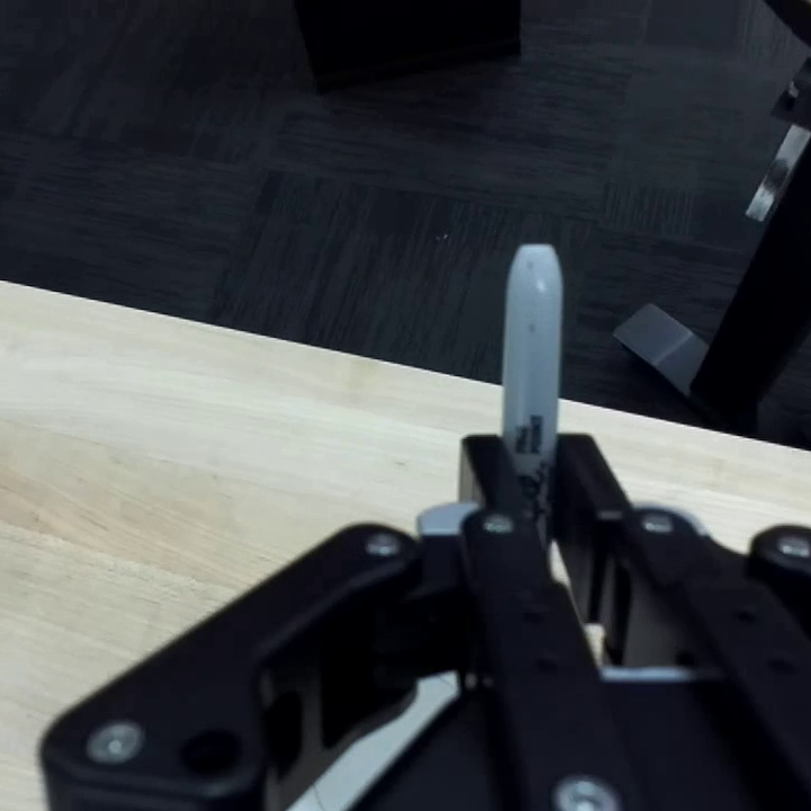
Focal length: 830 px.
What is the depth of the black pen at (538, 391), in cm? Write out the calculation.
Real size ≈ 1.0 cm
Edge pixels: (504, 390), (558, 392)
Size in the image = √((558 − 504)² + (392 − 390)²) = 54 px
Depth = focal length × real size ÷ size in the image = 830 × 1.0 ÷ 54 = 15.4 cm
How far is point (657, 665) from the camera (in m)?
0.112
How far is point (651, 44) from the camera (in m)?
1.490
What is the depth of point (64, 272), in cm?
146.5
